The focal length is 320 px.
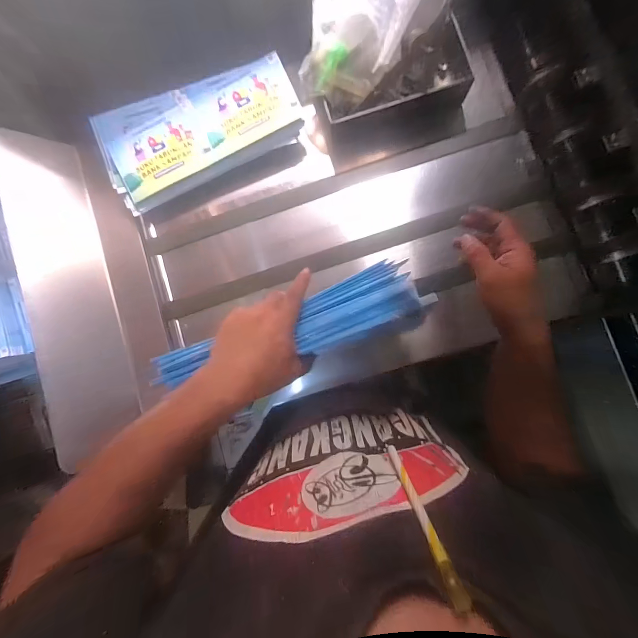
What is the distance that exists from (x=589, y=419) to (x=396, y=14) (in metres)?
0.820

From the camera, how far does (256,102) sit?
49.6cm

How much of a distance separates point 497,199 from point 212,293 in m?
0.511

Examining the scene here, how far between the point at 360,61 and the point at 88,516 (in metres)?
0.639

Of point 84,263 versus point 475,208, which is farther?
point 84,263

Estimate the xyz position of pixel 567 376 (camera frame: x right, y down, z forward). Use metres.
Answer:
(0.537, 0.125, 0.684)

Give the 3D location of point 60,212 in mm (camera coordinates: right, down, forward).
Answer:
(-436, -179, 532)

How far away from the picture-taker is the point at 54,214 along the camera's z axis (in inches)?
20.68

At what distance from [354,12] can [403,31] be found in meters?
0.074

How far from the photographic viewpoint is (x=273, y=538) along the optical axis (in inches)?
8.97

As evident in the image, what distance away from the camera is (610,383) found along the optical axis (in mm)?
607

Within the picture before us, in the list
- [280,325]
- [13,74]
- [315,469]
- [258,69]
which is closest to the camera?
[315,469]

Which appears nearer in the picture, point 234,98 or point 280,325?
point 280,325

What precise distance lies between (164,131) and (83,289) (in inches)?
11.33

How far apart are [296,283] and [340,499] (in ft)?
0.724

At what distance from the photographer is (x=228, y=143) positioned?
50.6 cm

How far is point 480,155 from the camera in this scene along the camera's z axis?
517mm

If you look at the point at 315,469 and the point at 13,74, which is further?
the point at 13,74

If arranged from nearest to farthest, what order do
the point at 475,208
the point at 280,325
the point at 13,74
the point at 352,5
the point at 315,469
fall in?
1. the point at 315,469
2. the point at 280,325
3. the point at 475,208
4. the point at 352,5
5. the point at 13,74

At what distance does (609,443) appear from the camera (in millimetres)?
642

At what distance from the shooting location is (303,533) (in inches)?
8.98

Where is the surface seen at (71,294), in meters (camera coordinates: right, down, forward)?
(-0.393, -0.038, 0.501)

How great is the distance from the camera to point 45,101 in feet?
2.022
